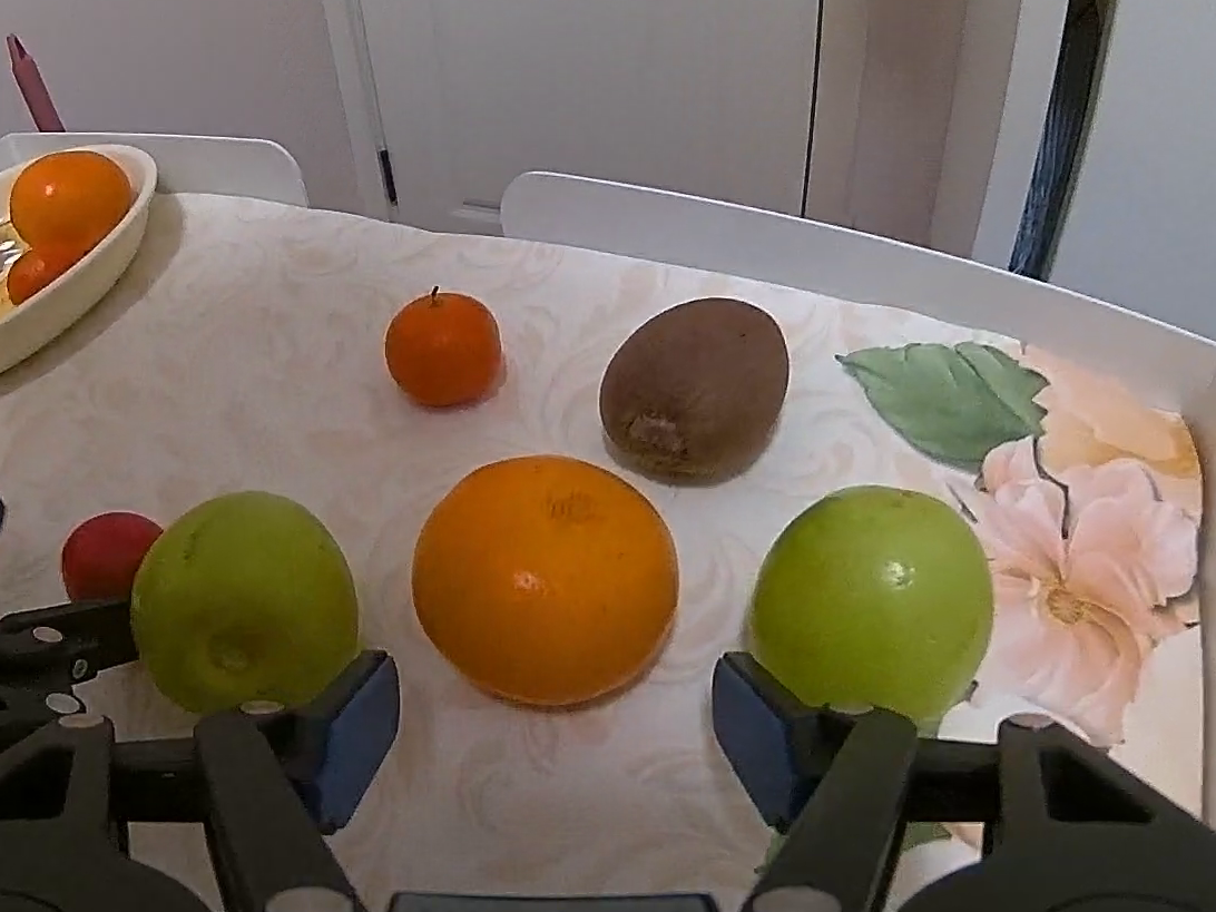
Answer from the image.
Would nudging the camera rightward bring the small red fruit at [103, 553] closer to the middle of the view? no
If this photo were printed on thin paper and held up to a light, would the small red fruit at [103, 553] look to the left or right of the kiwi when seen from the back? right
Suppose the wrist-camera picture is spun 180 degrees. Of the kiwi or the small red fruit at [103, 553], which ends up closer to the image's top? the small red fruit
